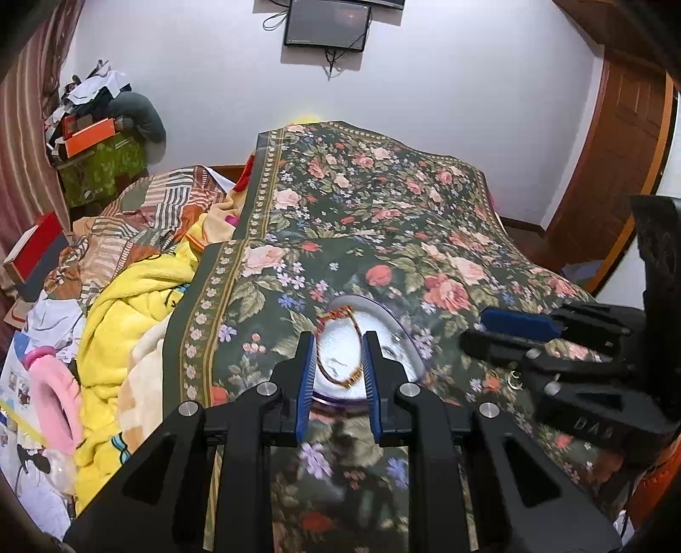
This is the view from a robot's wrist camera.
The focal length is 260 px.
Q1. What's the as-the-crow-flies distance from the crumpled yellow blanket @ (127,323) to the spot at (178,177)? I need it in cm. Tell me briefly.
A1. Best guess: 72.2cm.

Q2. The crumpled yellow blanket @ (127,323) is how far from the camera? I need it in cm. Tell me briefly.
A2. 24.1cm or so.

Q3. From the camera, how far is the spot at (178,177)? I need it in cm. Answer in a sentence.
A3. The spot at (178,177) sits about 75.2cm away.

Q4. Which object has the greater depth, the spot at (146,323) or the spot at (196,123)? Answer in a sentence.
A4. It's the spot at (196,123).

Q5. what is distance of the spot at (367,492) to the camera
I need it in cm. Answer in a sentence.
A5. I'd estimate 13.1cm.

Q6. Verify: the spot at (145,303) has smaller depth from the camera than the spot at (170,183). Yes or no?
A6. Yes

Q7. What is the distance between the camera and the spot at (424,253)? I need it in cm. Answer in a sentence.
A7. It's roughly 30.9cm from the lens.

